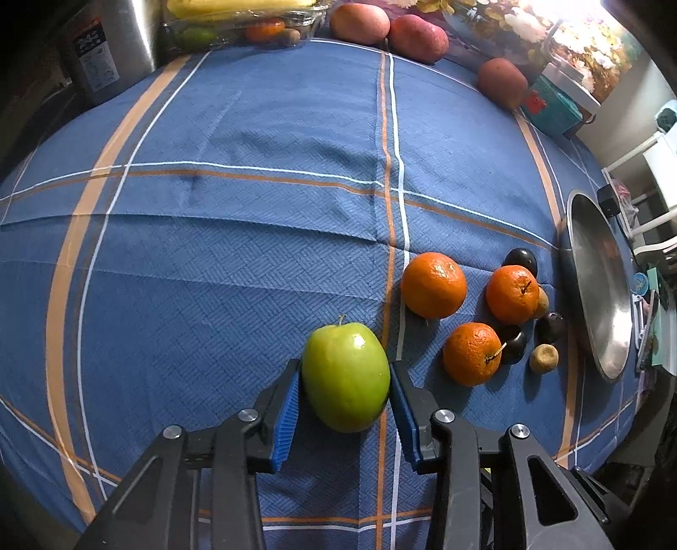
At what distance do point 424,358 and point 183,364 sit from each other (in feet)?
0.44

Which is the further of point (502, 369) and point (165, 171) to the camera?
point (502, 369)

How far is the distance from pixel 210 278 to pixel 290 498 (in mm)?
129

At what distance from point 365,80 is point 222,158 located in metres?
0.16

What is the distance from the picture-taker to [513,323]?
0.14 m

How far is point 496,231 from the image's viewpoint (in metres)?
0.17

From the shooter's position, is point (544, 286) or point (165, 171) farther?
point (544, 286)

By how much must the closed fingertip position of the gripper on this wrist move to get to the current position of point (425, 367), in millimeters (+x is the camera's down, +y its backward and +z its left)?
(6, -12, -48)

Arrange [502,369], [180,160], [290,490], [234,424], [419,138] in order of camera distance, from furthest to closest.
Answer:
1. [419,138]
2. [502,369]
3. [180,160]
4. [290,490]
5. [234,424]

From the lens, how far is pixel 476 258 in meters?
0.16

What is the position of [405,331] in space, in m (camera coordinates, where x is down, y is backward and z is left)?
(0.019, -0.143, -0.036)

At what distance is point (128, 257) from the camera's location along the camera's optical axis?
114 millimetres

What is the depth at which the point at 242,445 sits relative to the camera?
0.205 feet

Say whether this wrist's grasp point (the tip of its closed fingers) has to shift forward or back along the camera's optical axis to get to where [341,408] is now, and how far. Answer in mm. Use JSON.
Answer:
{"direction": "back", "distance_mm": 35}

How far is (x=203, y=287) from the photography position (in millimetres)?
123

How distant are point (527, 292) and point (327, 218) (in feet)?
0.43

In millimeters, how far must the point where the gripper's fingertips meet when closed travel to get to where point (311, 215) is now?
85

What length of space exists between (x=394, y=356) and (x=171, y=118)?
24.1 cm

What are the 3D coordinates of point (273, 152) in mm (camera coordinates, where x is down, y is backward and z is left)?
(-94, -146, 45)

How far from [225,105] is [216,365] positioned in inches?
7.49

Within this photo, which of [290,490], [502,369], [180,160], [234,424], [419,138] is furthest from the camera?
[419,138]

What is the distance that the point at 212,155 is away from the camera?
13.8 cm

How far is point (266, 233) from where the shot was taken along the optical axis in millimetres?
135

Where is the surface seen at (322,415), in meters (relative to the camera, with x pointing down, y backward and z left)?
(0.050, -0.102, 0.009)

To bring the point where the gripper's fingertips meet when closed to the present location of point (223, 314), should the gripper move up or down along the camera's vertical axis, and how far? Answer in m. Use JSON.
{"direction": "up", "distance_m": 0.026}

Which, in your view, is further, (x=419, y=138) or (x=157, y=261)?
(x=419, y=138)

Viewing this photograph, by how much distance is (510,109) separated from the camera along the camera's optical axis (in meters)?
0.23
